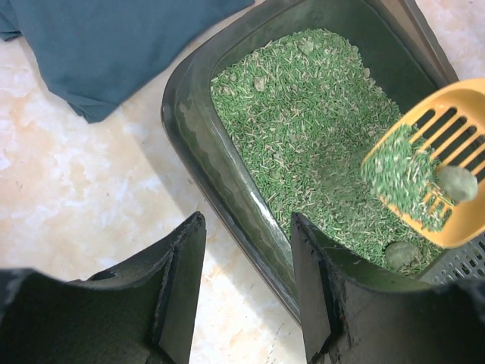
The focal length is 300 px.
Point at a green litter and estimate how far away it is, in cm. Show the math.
Position in the image: (304, 111)
Endpoints: (271, 43), (384, 251)
Apparent size = sqrt((384 - 271)**2 + (251 - 43)**2) = 237 px
Real size ~ 25.4 cm
Distance = focal length * real size / apparent size = 300 * 25.4 / 237 = 32.2 cm
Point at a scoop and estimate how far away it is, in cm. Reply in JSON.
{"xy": [449, 117], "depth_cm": 24.0}
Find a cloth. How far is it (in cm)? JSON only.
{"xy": [98, 49], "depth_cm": 28.0}
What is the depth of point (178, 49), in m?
0.31
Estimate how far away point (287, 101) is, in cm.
32.2
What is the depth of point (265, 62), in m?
0.31
